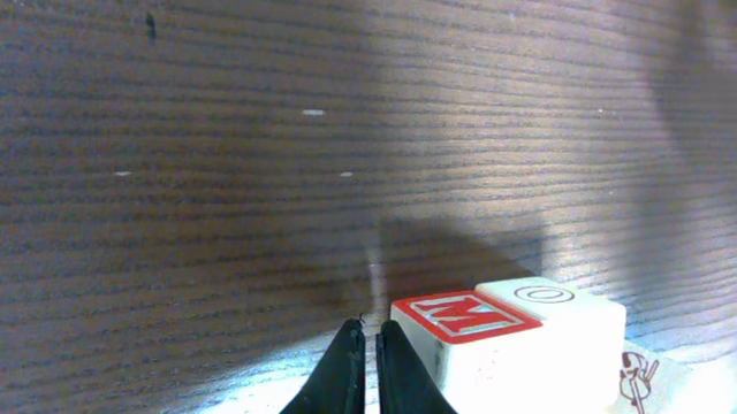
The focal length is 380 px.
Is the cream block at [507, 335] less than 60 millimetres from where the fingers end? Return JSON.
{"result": true}
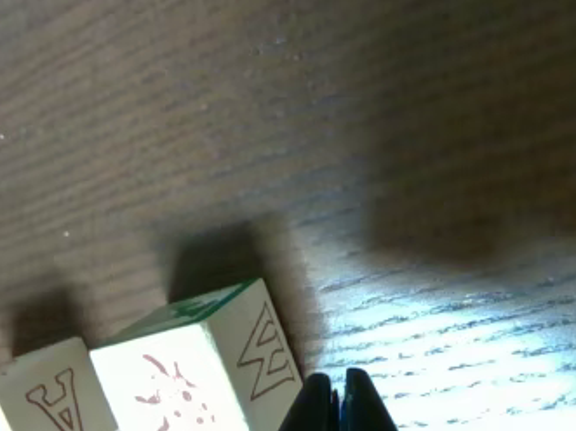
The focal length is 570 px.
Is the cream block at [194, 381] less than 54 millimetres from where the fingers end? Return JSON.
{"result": true}
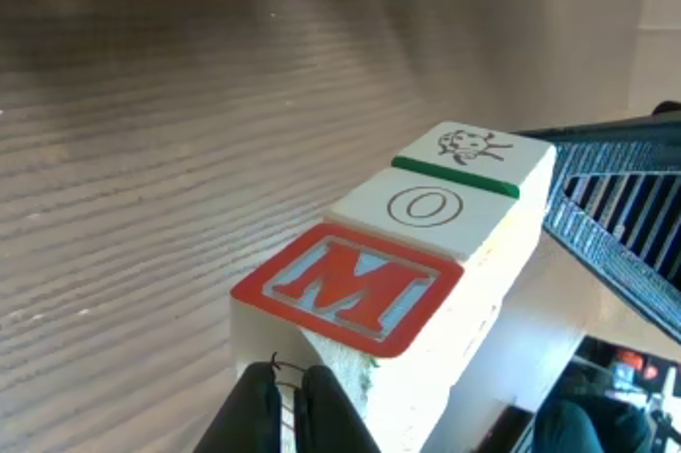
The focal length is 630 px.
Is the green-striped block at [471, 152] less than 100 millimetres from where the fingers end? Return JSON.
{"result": true}
